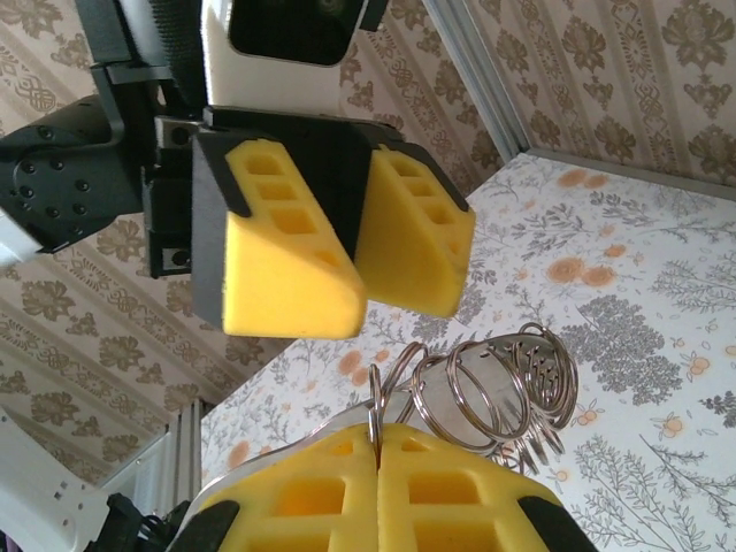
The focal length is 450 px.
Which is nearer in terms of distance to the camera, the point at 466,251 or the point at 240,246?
the point at 240,246

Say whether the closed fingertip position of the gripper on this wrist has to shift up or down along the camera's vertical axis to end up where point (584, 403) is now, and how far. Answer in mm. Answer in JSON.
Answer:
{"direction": "down", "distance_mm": 78}

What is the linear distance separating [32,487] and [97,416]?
1.335ft

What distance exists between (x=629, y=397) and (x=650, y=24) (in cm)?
36.6

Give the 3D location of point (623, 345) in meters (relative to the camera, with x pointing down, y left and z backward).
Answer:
(0.065, -0.235, -0.414)

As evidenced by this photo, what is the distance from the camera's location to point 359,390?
0.578 m

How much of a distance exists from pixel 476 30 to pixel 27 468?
77.9 centimetres

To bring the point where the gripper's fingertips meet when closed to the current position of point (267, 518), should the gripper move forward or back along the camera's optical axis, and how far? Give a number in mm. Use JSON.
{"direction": "back", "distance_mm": 33}

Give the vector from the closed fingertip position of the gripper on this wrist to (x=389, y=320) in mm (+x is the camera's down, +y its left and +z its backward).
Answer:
(28, -24, -551)

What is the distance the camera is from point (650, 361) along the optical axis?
389 mm

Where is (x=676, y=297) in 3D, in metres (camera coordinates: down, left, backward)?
(0.020, -0.286, -0.416)

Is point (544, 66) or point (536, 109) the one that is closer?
point (544, 66)

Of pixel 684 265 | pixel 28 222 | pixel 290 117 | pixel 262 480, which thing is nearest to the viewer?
pixel 262 480

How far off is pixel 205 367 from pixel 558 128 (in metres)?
0.709

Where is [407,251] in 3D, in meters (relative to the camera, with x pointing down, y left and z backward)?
(-0.008, -0.012, -0.143)

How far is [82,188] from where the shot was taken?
0.216 m

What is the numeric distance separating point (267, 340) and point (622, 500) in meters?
0.611

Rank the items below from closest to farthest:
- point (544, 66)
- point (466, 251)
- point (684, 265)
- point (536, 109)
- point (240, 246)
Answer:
point (240, 246) < point (466, 251) < point (684, 265) < point (544, 66) < point (536, 109)

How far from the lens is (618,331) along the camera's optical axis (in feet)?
1.399

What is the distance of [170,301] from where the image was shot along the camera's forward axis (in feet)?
2.381

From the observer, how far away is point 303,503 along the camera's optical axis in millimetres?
71

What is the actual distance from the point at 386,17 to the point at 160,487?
0.789m

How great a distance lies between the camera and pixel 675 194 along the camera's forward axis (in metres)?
0.503

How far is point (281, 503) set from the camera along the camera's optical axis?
0.226ft

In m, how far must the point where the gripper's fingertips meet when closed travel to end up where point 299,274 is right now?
0.043

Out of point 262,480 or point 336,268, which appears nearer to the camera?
point 262,480

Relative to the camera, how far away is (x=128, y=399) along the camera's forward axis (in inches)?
30.09
